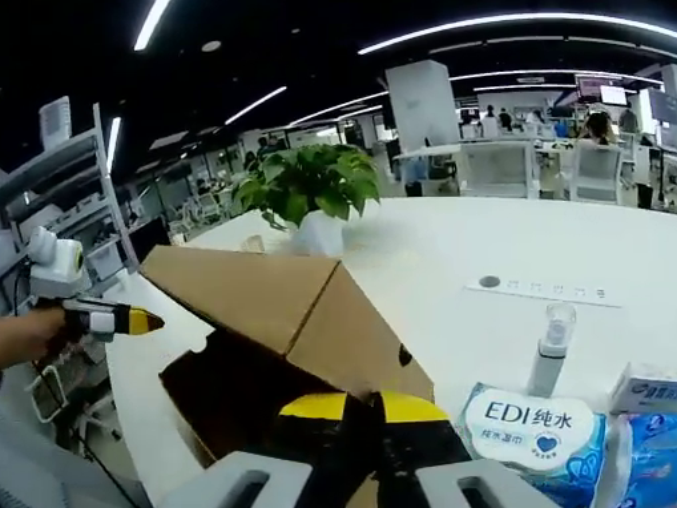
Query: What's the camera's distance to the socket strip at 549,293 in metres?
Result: 0.36m
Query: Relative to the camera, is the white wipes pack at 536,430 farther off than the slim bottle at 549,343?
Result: no
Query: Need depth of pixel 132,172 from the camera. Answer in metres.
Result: 4.93m
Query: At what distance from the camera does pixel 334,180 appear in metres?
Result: 0.67m
